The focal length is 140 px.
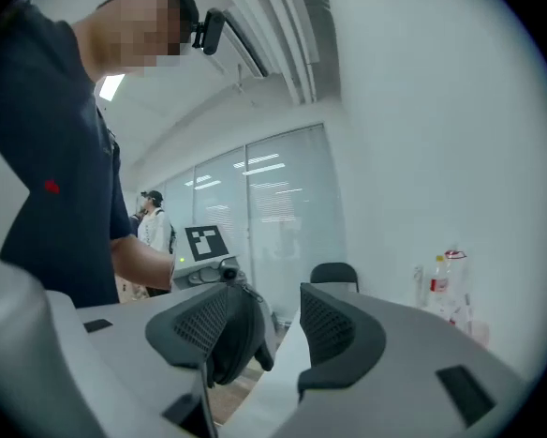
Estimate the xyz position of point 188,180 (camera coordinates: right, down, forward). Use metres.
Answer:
(-1.609, -0.732, 2.371)

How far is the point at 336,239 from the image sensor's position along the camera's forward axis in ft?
4.687

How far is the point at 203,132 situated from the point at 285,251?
2646mm

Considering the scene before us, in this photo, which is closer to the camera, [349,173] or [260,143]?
[349,173]

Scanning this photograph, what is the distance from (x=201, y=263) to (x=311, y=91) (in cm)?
217.7

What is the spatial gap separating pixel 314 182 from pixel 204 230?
1.535m

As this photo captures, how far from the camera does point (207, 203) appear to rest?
2.143m

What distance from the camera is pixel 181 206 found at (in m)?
2.410

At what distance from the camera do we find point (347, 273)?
1.261 m

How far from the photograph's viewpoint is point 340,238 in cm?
141.4

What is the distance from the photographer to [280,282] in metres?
1.618

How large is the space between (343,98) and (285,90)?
3.148 ft

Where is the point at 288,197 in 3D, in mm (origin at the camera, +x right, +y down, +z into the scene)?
(172, -254, 1656)

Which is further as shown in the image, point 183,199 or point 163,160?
point 163,160

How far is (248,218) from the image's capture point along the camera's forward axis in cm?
183.1

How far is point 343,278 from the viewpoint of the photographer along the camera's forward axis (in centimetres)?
124.9

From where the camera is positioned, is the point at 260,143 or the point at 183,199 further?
the point at 183,199
